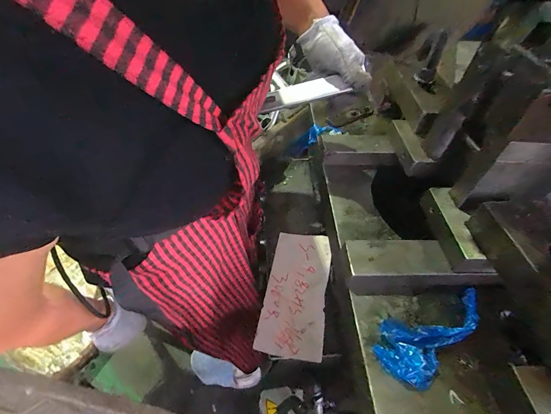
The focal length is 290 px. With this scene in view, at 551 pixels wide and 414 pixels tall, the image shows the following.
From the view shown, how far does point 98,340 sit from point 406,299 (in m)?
0.470

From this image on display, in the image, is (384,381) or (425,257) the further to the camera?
(425,257)

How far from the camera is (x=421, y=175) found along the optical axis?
1.500 ft

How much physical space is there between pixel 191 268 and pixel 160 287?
0.141 feet

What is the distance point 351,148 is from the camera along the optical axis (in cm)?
49.8

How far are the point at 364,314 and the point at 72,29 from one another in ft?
1.139

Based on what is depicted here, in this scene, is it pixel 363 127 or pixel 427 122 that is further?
pixel 363 127

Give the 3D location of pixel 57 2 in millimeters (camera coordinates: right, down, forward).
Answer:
(-78, -73, 102)

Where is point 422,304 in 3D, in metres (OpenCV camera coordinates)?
(0.182, 0.120, 0.354)

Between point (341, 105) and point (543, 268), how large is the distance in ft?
1.458

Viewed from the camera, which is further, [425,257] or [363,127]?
[363,127]

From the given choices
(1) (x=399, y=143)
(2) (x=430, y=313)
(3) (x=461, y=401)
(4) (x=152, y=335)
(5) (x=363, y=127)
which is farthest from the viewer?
(4) (x=152, y=335)

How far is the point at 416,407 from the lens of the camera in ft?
0.910

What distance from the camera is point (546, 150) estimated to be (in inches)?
12.69

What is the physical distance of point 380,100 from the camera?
24.16 inches

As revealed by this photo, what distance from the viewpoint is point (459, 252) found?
13.29 inches

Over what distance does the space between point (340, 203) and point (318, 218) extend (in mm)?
92

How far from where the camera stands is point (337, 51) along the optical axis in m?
0.355

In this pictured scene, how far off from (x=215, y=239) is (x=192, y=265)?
0.042m

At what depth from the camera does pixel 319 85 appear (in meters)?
0.397

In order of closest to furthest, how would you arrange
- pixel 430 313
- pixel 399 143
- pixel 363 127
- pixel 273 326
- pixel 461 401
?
pixel 461 401
pixel 430 313
pixel 273 326
pixel 399 143
pixel 363 127

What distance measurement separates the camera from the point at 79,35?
11.0 cm

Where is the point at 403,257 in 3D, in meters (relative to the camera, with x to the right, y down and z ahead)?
(0.157, 0.062, 0.352)
